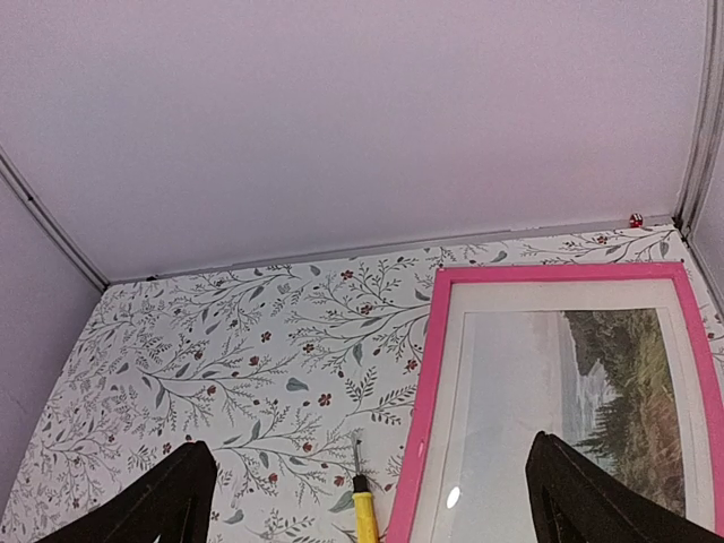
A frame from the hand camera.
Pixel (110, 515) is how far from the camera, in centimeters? approx. 5.4cm
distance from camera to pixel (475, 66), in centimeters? approx. 38.0cm
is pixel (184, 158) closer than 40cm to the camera no
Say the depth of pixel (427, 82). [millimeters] approx. 404mm
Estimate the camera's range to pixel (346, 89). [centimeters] approx. 42.5cm
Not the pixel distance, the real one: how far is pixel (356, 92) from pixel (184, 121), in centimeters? approx. 24.8cm
